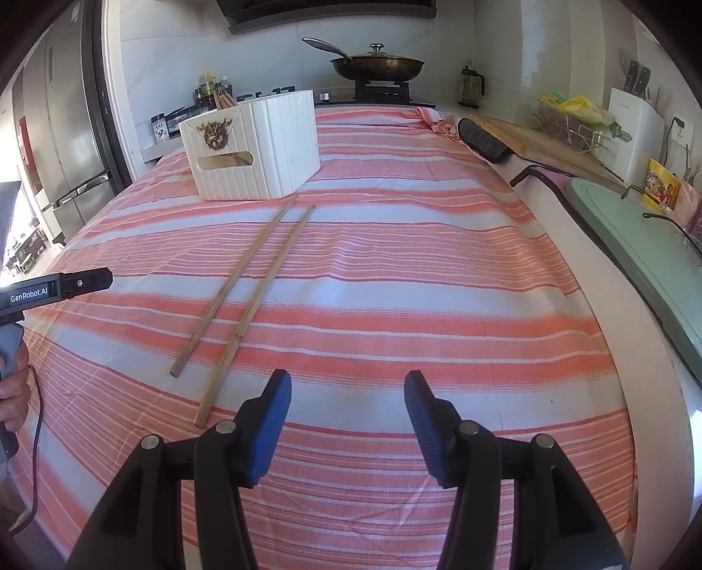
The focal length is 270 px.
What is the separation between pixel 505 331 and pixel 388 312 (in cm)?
8.1

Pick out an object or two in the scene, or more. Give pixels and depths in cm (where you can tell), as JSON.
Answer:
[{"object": "pale green board", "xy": [635, 245]}, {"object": "striped cloth", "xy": [395, 272], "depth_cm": 19.8}, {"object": "cream utensil box", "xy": [259, 148], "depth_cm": 24.8}]

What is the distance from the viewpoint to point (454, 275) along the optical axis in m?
0.19

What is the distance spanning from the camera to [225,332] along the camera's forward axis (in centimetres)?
16.9

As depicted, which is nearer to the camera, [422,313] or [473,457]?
[473,457]

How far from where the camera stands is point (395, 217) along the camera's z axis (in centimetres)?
25.1

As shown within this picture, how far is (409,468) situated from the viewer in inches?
4.23

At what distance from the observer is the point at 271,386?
99 millimetres

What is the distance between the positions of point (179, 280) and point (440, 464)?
0.779ft

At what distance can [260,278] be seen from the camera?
204mm

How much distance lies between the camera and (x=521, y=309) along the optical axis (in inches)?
6.50

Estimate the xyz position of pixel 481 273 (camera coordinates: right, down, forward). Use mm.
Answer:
(107, -23, 193)

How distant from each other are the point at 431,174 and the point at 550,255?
195 mm

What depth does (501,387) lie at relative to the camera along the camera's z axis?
130 millimetres

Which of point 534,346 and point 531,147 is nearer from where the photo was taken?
point 534,346

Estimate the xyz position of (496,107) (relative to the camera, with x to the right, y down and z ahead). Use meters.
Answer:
(0.524, -0.685, 0.645)

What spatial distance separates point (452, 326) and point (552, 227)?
168mm

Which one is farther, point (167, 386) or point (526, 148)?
point (526, 148)
